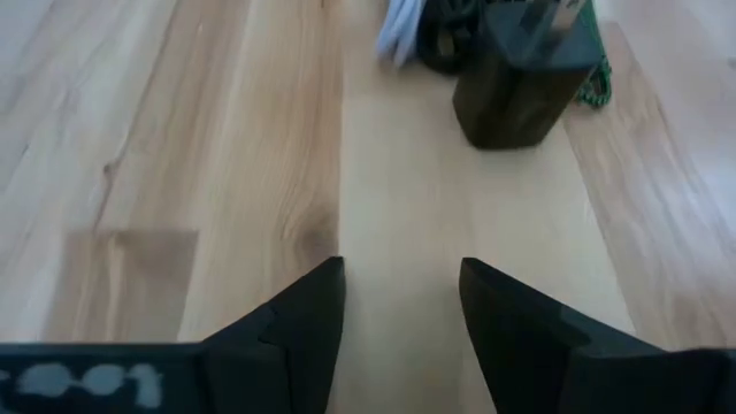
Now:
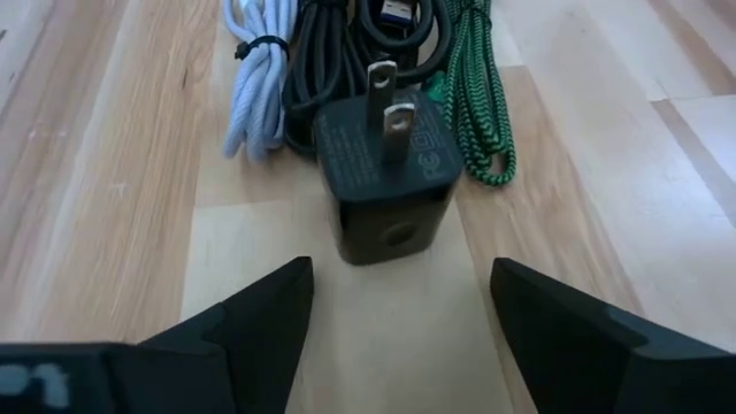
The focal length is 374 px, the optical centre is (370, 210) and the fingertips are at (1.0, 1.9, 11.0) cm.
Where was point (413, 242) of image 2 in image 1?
[535, 132]
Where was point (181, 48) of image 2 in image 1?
out of view
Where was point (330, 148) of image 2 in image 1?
[498, 35]
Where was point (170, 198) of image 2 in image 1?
[322, 92]
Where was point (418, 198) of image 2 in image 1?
[564, 78]
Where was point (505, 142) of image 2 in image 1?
[606, 69]
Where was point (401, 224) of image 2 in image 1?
[541, 105]
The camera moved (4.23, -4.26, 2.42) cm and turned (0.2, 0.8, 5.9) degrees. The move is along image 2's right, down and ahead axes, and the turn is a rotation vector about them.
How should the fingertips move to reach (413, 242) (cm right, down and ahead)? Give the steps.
Same point in image 1: (535, 132)
Lens distortion: small
Without the rotation = (535, 132) rotated by (-0.2, -0.8, -5.9) degrees = (520, 118)
Shift in y = 118 - 242 = -124 px
Pixels from centre = 118 - 210 = -92 px
Depth = (focal length × move down - pixels from centre × move ahead) / shift = (374 × (-4.26) - (-92) × 2.42) / (-124) = (-1593.24 - (-222.64)) / (-124) = -1370.6 / (-124) = 11.1 cm
Right of the camera = (x - centre x) × depth / focal length = (413 - 370) × 11.1 / 374 = 1.3 cm
Down from the camera = (y - centre y) × depth / focal length = (242 - 210) × 11.1 / 374 = 0.9 cm
From the fingertips = (right, down, depth) - fingertips = (1.3, 0.9, 11.1) - (1.0, 1.9, 11.0) = (0.3, -1.0, 0.1) cm
Between the fingers? yes
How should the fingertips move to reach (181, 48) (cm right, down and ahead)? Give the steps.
Same point in image 1: out of view, so can't triangulate
Estimated depth ≈ 16.7 cm
Right of the camera ≈ -8.6 cm
Down from the camera ≈ -7.3 cm
From the fingertips = (right, down, depth) - fingertips = (-8.6, -7.3, 16.7) - (1.0, 1.9, 11.0) = (-9.6, -9.2, 5.7) cm
Between the fingers? no
